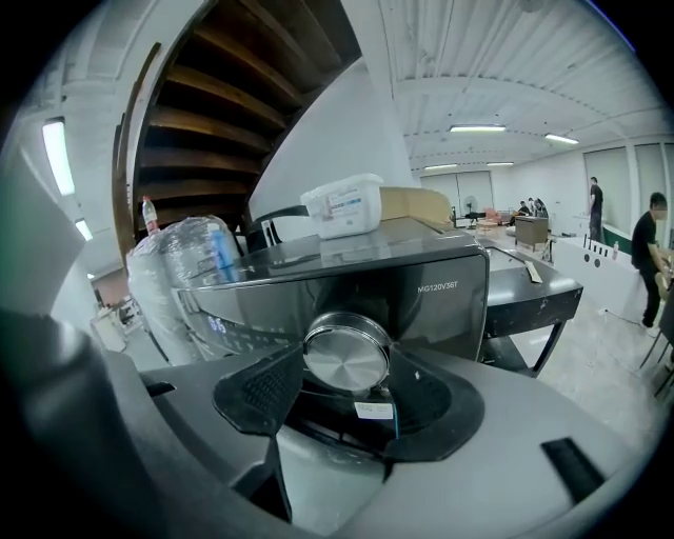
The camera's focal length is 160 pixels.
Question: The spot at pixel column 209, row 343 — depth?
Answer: The spot at pixel column 209, row 343 sits about 160 mm away.

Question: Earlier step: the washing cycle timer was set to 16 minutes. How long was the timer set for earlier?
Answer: 16 minutes.

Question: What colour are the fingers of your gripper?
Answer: Black.

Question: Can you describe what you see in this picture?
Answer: My gripper is in front of a dark appliance with a round metal knob, in a bright room with a wooden staircase and several people in the background.

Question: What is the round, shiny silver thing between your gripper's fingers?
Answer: It is the control knob on the front of an appliance.

